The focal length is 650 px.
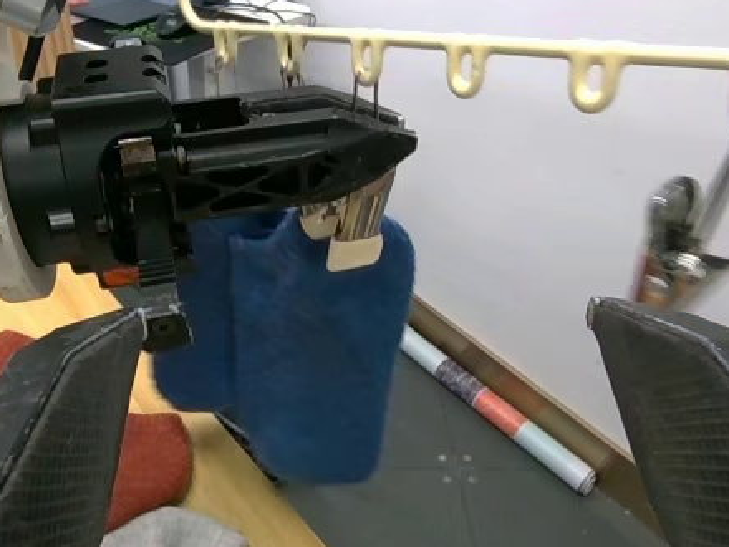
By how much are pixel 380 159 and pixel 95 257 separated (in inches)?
3.24

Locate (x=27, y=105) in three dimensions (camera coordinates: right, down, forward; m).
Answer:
(-0.086, -0.043, 0.158)

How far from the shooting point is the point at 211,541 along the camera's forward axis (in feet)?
1.068

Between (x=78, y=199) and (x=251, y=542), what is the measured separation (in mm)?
239

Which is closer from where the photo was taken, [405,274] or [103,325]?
[103,325]

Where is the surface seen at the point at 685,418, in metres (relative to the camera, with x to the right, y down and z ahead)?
(0.040, 0.018, 0.083)

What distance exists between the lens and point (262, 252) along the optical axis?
246 mm

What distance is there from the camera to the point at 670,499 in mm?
88

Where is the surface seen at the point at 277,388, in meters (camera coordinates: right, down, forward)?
(-0.039, 0.052, 0.293)

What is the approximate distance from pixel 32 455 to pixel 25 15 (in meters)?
0.122

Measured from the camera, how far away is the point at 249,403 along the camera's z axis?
31.0 cm

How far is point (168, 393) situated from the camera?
313mm

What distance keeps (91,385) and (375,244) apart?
0.145 meters

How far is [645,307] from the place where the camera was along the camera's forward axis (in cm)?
10.1

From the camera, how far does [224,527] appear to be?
33.1 centimetres

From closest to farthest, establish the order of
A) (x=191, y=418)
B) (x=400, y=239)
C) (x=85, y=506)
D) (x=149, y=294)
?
1. (x=85, y=506)
2. (x=149, y=294)
3. (x=400, y=239)
4. (x=191, y=418)

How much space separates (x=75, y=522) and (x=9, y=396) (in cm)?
1.7

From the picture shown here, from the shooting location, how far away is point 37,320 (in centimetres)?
44.2

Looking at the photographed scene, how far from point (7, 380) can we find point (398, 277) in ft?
0.639

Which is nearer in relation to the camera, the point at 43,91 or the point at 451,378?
the point at 43,91

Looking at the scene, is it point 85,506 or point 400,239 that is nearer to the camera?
point 85,506

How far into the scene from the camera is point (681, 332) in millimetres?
86

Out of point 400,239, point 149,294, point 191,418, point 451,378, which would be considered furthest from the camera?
point 451,378
